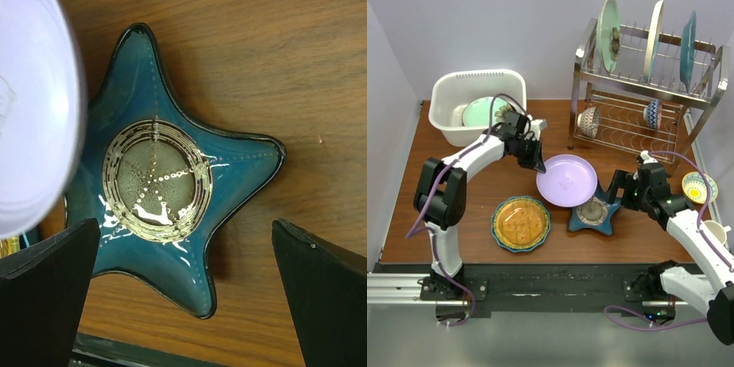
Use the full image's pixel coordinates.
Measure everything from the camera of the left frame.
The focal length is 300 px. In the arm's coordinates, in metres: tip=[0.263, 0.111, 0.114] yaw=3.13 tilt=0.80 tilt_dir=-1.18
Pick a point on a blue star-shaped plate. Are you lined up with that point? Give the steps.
Blue star-shaped plate: at (165, 191)
Where the gripper would land if lowered straight down: (223, 198)
Gap right in the image ≈ -0.055 m
Gap up in the image ≈ -0.002 m
Image right, in the arm's axes = (cos(yaw), sin(yaw)) = (cos(3.13), sin(3.13)) = (-1.000, 0.012)
Image up, in the arm's axes = (-sin(yaw), cos(yaw)) = (-0.012, -1.000)
Move = gap right × image right + gap up × image up = -0.055 × (-1.000, 0.012) + (-0.002) × (-0.012, -1.000) = (0.055, 0.001) m
Goal = tip + move = (0.263, 0.111) + (0.055, 0.001) = (0.318, 0.112) m
Length of the move = √(0.055² + 0.001²) = 0.055 m
Lined up (within 0.02 m)? 0.055 ≥ 0.02, so no
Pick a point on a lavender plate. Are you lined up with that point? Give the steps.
Lavender plate: at (5, 115)
Where the gripper would land if lowered straight down: (223, 198)
Gap right in the image ≈ -0.145 m
Gap up in the image ≈ 0.059 m
Image right, in the arm's axes = (cos(yaw), sin(yaw)) = (cos(3.13), sin(3.13)) = (-1.000, 0.012)
Image up, in the arm's axes = (-sin(yaw), cos(yaw)) = (-0.012, -1.000)
Move = gap right × image right + gap up × image up = -0.145 × (-1.000, 0.012) + 0.059 × (-0.012, -1.000) = (0.144, -0.061) m
Goal = tip + move = (0.263, 0.111) + (0.144, -0.061) = (0.407, 0.050) m
Length of the move = √(0.144² + (-0.061)²) = 0.156 m
Lined up (within 0.02 m)? 0.156 ≥ 0.02, so no
